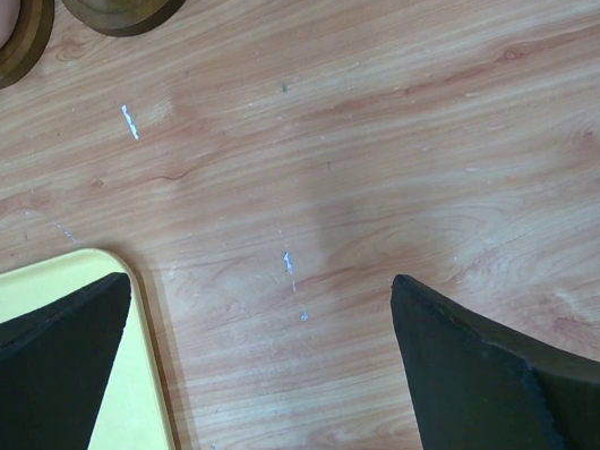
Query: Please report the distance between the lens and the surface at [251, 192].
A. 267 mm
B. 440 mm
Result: A
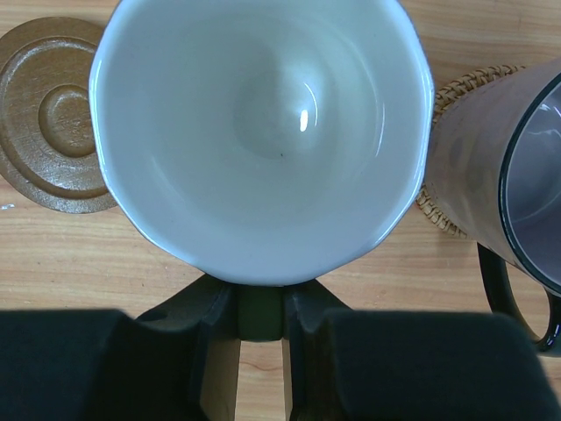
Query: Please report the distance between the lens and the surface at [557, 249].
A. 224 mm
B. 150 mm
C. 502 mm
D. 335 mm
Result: B
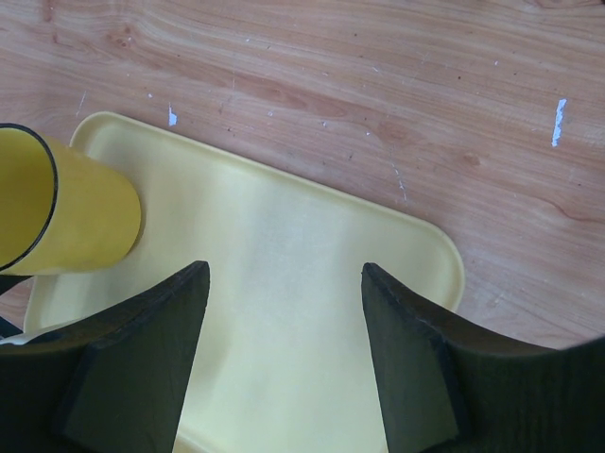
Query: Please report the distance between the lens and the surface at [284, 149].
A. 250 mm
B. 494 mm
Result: A
